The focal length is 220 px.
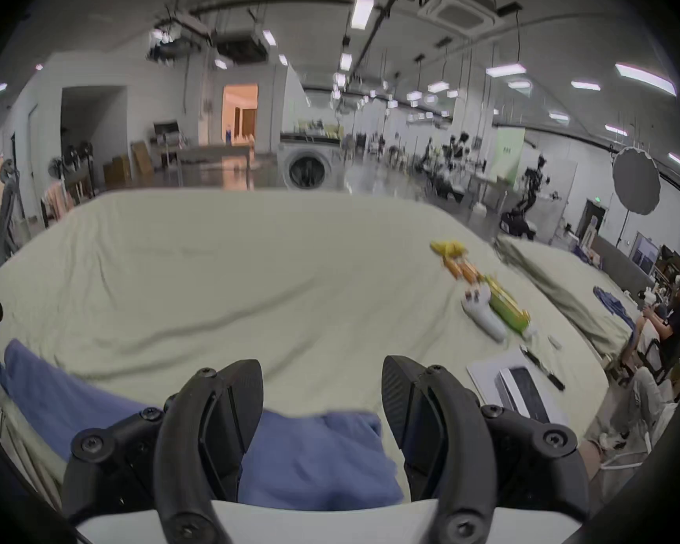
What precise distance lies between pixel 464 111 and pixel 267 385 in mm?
7710

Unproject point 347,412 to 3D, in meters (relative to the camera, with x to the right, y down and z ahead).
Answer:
(0.011, 0.173, 0.240)

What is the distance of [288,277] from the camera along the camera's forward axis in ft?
1.449

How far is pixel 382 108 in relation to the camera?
6.182 m

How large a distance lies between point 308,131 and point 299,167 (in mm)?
373

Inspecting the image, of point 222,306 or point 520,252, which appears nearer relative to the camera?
point 222,306

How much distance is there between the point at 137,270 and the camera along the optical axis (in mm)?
359

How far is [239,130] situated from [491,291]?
755.0 cm

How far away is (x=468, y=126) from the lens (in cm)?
507.9

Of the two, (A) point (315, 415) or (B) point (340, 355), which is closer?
(A) point (315, 415)

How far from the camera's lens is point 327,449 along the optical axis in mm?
194

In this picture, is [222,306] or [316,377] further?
[222,306]

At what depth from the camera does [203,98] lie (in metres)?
4.307

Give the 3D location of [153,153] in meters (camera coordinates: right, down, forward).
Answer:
(-4.826, -3.061, 3.894)

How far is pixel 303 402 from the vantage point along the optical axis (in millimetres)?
245

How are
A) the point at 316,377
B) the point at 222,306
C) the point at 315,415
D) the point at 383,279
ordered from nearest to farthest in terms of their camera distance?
the point at 315,415, the point at 316,377, the point at 222,306, the point at 383,279

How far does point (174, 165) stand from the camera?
14.290 ft

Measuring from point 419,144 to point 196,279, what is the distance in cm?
849.1

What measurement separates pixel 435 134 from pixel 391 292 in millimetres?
8563

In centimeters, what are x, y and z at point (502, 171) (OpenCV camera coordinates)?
(379.4, -225.4, 394.3)

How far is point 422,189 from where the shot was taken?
4.960 metres

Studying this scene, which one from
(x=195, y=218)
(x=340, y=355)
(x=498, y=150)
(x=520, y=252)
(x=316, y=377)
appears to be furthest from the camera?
(x=498, y=150)

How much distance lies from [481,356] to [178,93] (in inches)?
310.62
